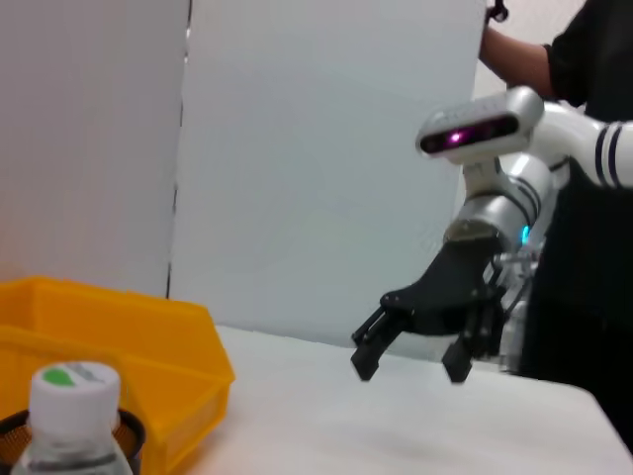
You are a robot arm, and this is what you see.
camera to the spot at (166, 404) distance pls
Approx. 553 millimetres.
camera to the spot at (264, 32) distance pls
Approx. 832 millimetres.
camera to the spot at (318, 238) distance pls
Approx. 866 millimetres.
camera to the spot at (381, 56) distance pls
Approx. 811 millimetres.
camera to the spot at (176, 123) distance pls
Approx. 838 millimetres.
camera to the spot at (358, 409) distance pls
Approx. 665 millimetres.
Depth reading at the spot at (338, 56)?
Approx. 821 millimetres.
